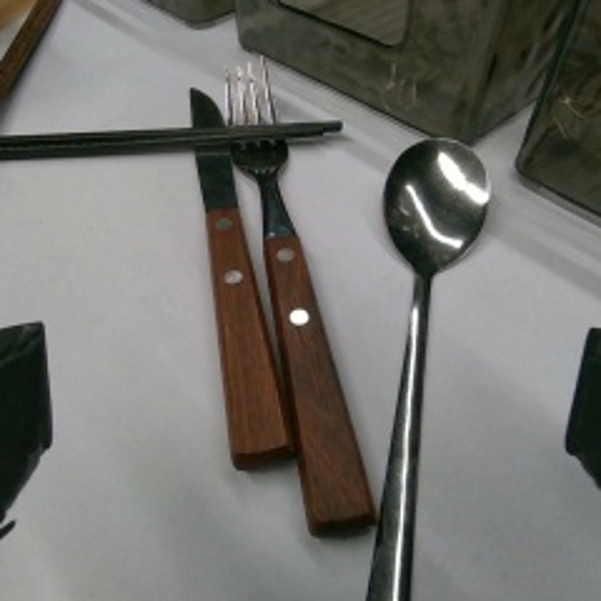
Question: How wide should I open the fingers to get around the knife handle near column 259, row 419? (Unit: cm) Return JSON.
Answer: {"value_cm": 1.4}

Question: How far into the scene is the spoon near column 434, row 194, counting from the camera? (Unit: cm) Return JSON.
Answer: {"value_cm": 18.5}

Question: What is the depth value of the knife handle near column 259, row 419? (Unit: cm) Return JSON.
Answer: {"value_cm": 14.1}

